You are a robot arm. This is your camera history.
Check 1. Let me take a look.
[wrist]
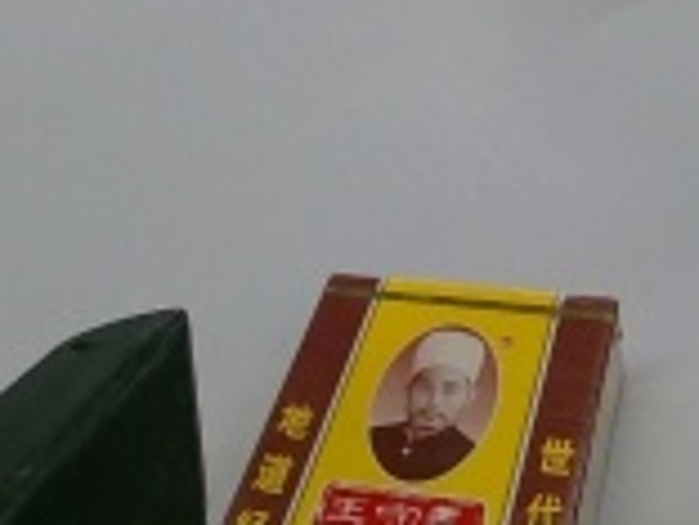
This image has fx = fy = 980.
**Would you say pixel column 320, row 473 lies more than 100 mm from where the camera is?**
Yes

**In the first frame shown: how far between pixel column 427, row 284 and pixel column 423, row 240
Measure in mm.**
42 mm

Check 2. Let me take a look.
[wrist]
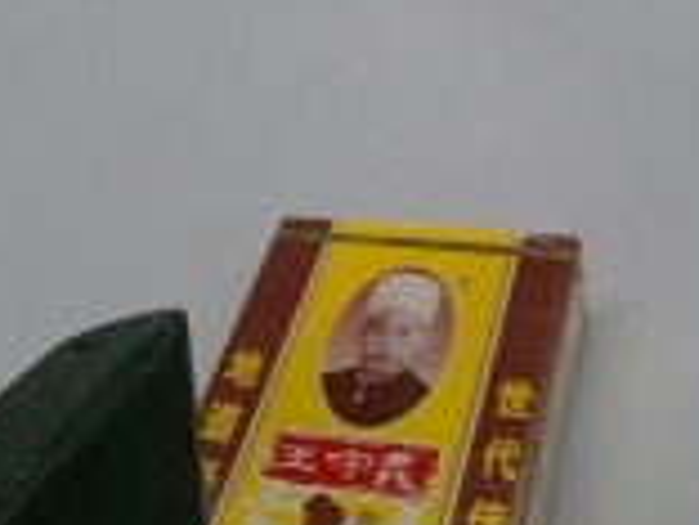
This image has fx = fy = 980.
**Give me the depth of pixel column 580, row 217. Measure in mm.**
205 mm

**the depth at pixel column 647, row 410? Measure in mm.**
172 mm

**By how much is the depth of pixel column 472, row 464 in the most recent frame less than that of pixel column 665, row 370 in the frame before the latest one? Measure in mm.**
41 mm

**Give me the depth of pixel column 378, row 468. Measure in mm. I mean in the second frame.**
152 mm

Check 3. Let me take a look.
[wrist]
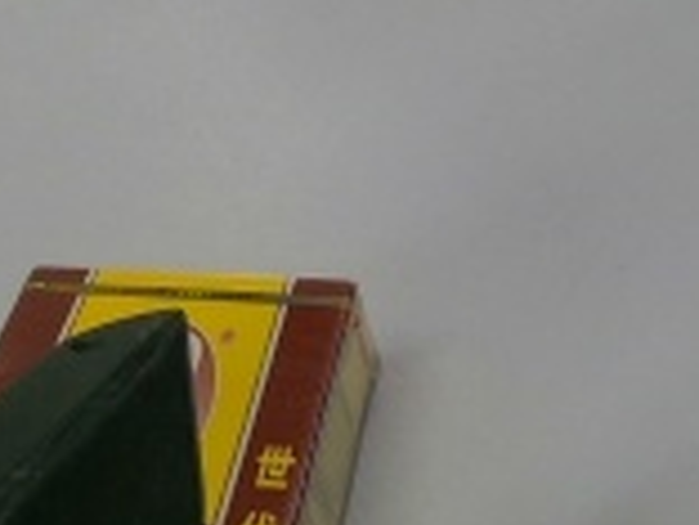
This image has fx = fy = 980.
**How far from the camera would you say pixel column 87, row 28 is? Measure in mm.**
263 mm

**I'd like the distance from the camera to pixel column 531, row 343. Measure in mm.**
177 mm

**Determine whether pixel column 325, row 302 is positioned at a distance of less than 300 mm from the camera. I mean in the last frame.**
Yes

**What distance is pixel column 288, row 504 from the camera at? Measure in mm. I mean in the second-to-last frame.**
152 mm

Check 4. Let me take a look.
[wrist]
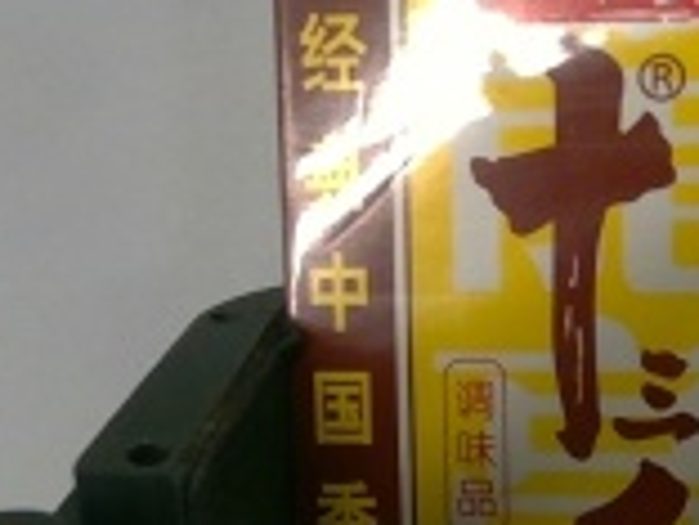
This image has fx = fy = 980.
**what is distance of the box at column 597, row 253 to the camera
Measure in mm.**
85 mm

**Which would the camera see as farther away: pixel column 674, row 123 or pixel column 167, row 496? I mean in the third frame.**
Pixel column 674, row 123

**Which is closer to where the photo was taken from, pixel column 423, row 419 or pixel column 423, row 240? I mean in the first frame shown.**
Pixel column 423, row 419

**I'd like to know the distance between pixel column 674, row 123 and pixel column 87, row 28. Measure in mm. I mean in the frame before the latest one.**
150 mm

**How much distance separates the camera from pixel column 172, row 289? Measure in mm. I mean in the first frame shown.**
241 mm

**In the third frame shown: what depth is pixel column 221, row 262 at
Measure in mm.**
204 mm

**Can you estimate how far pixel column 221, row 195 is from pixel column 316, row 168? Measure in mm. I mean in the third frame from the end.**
23 mm

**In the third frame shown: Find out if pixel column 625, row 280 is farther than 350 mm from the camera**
No

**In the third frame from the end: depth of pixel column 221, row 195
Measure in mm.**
237 mm

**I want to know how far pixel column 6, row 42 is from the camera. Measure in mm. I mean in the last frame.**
127 mm

